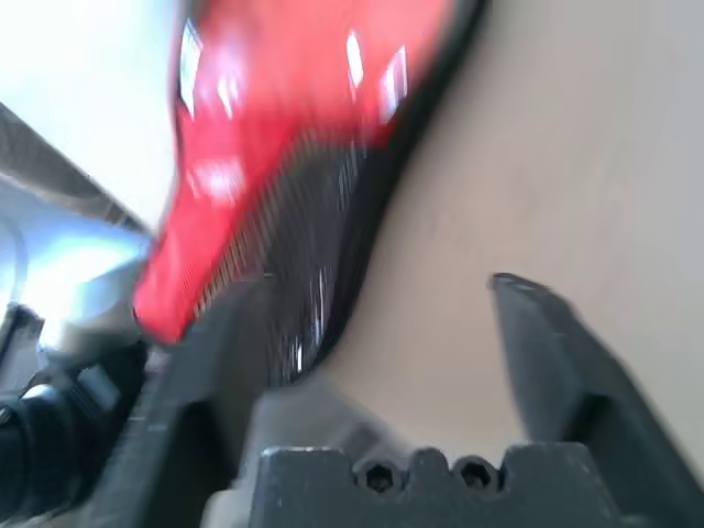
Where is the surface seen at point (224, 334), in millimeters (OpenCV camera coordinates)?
(-27, 16, 95)

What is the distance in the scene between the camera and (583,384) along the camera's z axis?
0.261 feet

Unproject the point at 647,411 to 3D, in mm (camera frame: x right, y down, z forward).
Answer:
(52, 26, 74)

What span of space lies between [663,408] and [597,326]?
0.03 metres

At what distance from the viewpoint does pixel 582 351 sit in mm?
87

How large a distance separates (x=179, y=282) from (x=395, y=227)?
9.9 centimetres

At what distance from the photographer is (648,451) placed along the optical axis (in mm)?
68

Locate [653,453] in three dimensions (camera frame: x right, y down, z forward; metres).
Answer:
(0.049, 0.030, 0.068)

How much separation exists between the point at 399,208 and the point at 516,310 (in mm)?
101

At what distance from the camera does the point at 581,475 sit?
0.06 m

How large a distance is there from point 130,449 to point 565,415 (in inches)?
3.12

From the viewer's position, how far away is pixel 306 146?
186 millimetres

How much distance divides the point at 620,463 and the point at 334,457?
5.1 centimetres

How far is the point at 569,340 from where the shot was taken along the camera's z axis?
3.54 inches

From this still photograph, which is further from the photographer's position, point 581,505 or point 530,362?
point 530,362

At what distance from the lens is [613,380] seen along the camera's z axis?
8.0 centimetres

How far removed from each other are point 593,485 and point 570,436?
28 mm

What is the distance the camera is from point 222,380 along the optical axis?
8.5cm

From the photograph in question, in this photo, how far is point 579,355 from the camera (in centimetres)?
8.6

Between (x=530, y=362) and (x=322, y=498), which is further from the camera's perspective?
(x=530, y=362)
